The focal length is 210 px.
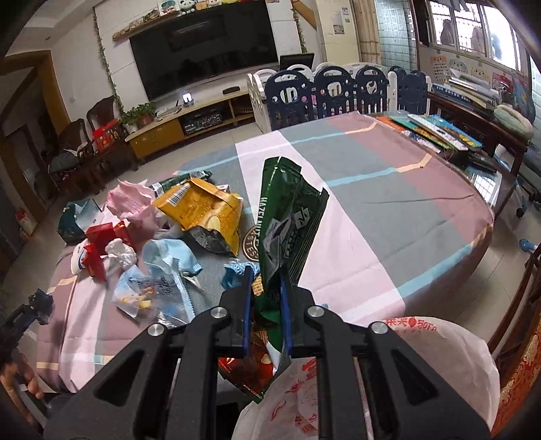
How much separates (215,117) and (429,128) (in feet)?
7.04

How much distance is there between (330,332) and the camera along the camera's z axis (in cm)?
6.2

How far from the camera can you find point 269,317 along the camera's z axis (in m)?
0.10

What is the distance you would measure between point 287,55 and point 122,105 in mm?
2164

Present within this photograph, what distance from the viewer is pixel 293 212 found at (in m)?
0.11

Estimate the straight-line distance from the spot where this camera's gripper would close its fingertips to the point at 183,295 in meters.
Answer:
0.14

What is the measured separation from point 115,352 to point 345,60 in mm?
2947

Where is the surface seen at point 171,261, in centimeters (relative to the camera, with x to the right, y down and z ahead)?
(-12.4, 5.3, 24.4)

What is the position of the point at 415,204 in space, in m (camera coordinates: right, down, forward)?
(0.231, -0.023, 0.267)

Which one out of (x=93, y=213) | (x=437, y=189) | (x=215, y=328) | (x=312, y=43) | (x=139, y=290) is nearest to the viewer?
(x=215, y=328)

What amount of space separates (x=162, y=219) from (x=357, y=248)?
27.7cm

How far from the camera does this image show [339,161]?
1.268 ft

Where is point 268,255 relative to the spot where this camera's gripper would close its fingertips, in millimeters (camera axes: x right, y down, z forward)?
(-1, -18, -26)

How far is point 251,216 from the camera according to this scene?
1.058ft

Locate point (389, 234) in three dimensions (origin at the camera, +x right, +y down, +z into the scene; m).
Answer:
(0.160, 0.020, 0.242)

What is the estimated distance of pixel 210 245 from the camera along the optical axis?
27.2 cm

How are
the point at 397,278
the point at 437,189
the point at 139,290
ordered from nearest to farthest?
the point at 397,278 < the point at 139,290 < the point at 437,189

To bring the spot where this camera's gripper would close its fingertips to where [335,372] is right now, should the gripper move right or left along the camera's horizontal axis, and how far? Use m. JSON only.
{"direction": "right", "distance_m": 0.018}

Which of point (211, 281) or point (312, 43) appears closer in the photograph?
point (211, 281)

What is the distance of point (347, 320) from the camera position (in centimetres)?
18.0

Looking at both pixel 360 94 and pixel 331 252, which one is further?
pixel 360 94

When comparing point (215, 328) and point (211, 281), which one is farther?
point (211, 281)

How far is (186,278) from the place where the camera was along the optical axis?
0.25m

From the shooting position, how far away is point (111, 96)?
171.7cm

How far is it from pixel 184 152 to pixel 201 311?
2114 millimetres

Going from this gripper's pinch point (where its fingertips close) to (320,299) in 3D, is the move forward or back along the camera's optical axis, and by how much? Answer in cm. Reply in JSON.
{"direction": "forward", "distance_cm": 7.4}

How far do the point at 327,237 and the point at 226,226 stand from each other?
0.13 metres
